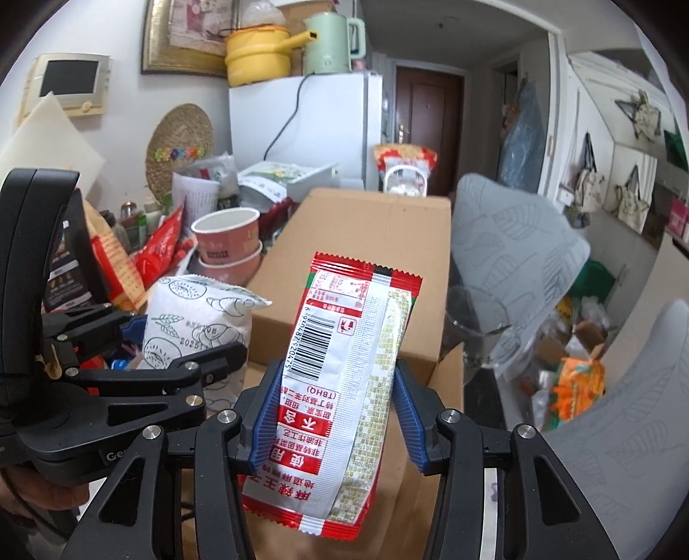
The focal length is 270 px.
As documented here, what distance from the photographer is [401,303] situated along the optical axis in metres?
0.124

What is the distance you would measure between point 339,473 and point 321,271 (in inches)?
3.69

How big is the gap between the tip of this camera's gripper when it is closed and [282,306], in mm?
171

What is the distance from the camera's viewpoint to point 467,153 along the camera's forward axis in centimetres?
269.5

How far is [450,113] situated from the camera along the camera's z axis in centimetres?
267.3

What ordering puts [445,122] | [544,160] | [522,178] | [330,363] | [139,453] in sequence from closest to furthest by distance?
[139,453] < [330,363] < [544,160] < [522,178] < [445,122]

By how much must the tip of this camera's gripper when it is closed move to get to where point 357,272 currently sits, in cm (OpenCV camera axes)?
(0.8, -4.7, 0.2)

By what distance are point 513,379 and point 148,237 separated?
1.601 m

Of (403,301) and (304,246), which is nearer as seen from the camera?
(403,301)

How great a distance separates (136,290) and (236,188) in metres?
0.245

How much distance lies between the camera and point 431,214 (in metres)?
0.341

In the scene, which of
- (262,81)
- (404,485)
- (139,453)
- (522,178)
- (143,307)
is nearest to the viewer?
(139,453)

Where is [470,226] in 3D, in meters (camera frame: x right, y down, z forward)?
(0.317, -0.164, 0.572)

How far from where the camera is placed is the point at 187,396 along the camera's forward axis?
0.290 ft

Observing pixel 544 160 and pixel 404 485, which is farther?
pixel 544 160

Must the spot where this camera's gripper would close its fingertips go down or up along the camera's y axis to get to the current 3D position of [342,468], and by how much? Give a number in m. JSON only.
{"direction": "down", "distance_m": 0.033}

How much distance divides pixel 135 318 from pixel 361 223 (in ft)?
0.949

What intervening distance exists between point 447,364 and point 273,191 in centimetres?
45.2

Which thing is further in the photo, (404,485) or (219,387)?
(404,485)

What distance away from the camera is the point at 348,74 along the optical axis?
59.1 centimetres

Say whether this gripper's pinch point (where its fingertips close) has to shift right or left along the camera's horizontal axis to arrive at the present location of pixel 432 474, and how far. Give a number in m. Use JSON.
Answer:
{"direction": "right", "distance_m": 0.027}

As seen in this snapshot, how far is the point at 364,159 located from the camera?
2.476 ft

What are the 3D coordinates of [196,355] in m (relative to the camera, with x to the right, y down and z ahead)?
(-0.074, 0.032, 0.121)

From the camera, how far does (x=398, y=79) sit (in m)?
2.538

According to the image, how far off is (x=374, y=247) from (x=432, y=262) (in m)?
0.072

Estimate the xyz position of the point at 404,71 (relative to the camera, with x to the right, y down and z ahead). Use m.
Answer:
(0.848, -2.883, 2.453)

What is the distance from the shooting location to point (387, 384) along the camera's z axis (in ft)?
0.345
